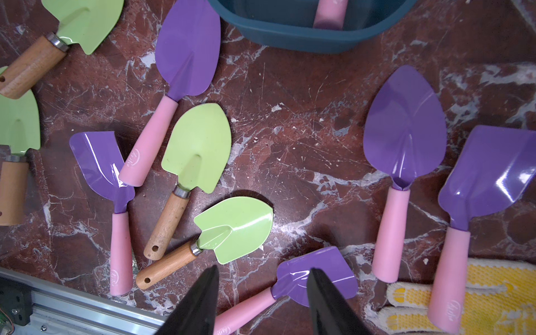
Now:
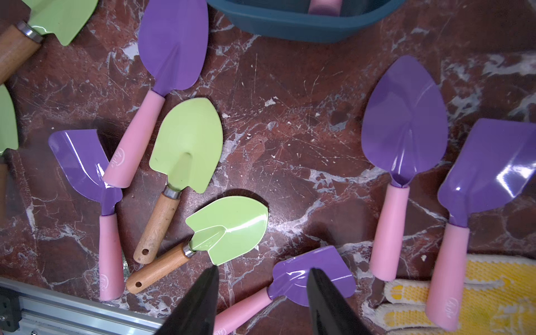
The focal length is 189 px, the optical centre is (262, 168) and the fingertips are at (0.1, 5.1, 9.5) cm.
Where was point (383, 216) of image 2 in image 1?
[385, 218]
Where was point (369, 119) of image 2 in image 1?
[371, 125]
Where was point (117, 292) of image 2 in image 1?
[126, 288]
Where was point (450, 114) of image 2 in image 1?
[449, 121]
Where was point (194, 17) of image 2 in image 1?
[208, 29]
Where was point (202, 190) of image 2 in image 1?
[210, 191]
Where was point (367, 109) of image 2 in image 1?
[369, 116]
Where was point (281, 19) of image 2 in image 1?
[289, 32]
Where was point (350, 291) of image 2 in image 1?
[352, 292]
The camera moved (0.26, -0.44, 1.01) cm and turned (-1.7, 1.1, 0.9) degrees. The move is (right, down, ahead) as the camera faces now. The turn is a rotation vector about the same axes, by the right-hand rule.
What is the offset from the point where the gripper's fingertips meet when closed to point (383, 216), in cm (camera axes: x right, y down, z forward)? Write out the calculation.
In image 1: (385, 218)
Lens distortion: small
With the camera's turn undone = (385, 218) rotated by (1.7, -1.1, -0.9) degrees = (380, 210)
Parallax in y = 210 − 216 = -6 px, too small to triangulate
Depth ≈ 19.2 cm
Right of the camera ≈ 12.4 cm
Down from the camera ≈ 4.6 cm
Offset = (right, down, depth) − fingertips = (12.4, 4.6, 19.2) − (0.1, 5.1, 9.5) = (12.3, -0.5, 9.7) cm
Would the fingertips close on that exact spot? no
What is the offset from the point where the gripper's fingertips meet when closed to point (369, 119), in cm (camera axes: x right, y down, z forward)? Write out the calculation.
In image 1: (371, 125)
Lens distortion: small
With the camera's turn undone = (371, 125) rotated by (1.7, -1.1, -0.9) degrees = (366, 118)
Parallax in x = 366 − 369 = -3 px, too small to triangulate
Depth ≈ 18.2 cm
Right of the camera ≈ 10.4 cm
Down from the camera ≈ -4.4 cm
Offset = (right, down, depth) − fingertips = (10.4, -4.4, 18.2) − (0.1, 5.1, 9.5) = (10.3, -9.5, 8.7) cm
Would the fingertips close on that exact spot? no
